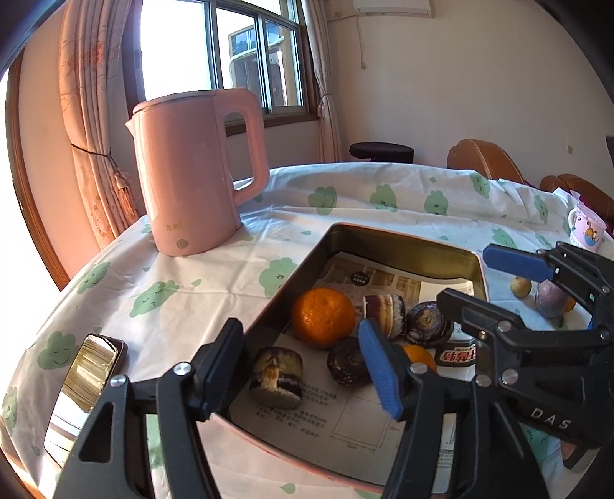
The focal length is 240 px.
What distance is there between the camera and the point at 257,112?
0.257 m

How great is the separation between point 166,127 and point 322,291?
24.7 centimetres

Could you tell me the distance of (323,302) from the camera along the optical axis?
6.13 inches

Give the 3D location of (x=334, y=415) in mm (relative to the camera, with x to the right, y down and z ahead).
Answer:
(21, 95, 123)

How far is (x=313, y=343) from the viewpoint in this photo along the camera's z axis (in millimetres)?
150

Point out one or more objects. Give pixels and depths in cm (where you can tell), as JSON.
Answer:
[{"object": "printed mug", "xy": [585, 228]}, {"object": "shiny phone", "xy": [86, 384]}, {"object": "dark red-labelled packet", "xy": [456, 355], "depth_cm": 13.8}, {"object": "pink kettle", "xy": [195, 173], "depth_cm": 25.2}, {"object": "purple fruit", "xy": [550, 299]}, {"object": "metal tray", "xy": [403, 238], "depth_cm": 20.3}]

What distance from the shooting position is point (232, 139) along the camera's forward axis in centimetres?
117.7

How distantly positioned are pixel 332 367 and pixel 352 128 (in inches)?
100.87

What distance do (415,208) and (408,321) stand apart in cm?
23.9

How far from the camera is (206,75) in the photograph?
94.4 cm

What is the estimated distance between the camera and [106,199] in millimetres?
569

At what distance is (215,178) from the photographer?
0.900 ft

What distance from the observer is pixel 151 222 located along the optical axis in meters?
0.274

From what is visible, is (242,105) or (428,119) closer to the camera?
(242,105)

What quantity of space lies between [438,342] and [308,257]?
0.389ft

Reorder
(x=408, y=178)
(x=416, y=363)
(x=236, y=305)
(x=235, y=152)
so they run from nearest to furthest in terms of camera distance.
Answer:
(x=416, y=363) < (x=236, y=305) < (x=408, y=178) < (x=235, y=152)

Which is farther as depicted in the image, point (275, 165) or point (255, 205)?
point (275, 165)

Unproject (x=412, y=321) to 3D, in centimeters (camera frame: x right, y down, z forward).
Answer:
(8.2, 4.3, 15.4)
